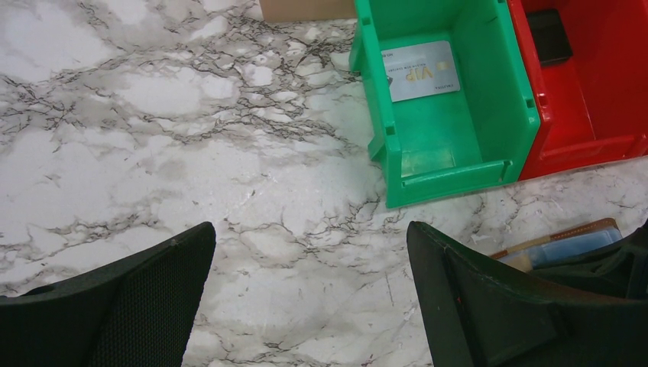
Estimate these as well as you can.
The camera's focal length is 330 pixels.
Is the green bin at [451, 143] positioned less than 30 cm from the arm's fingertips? yes
